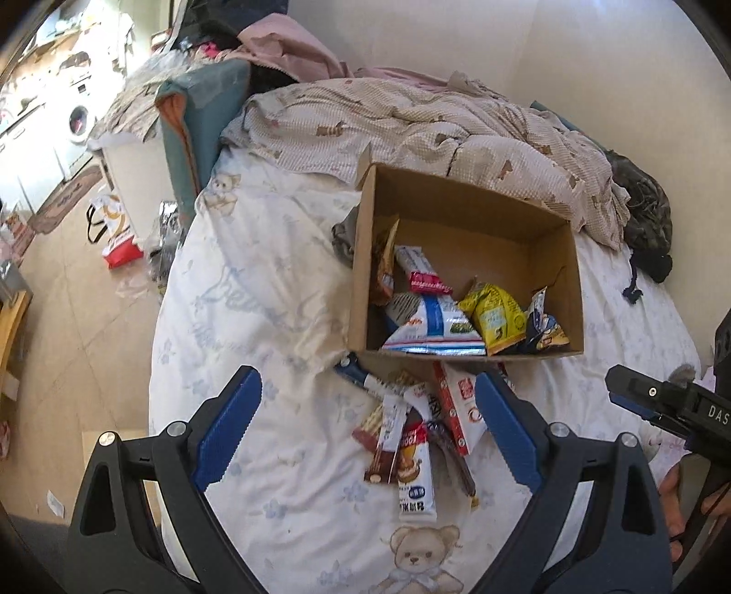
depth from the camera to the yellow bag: 0.283 m.
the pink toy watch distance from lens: Pink toy watch not visible.
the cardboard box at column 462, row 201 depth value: 0.311 m.
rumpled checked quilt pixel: column 434, row 128
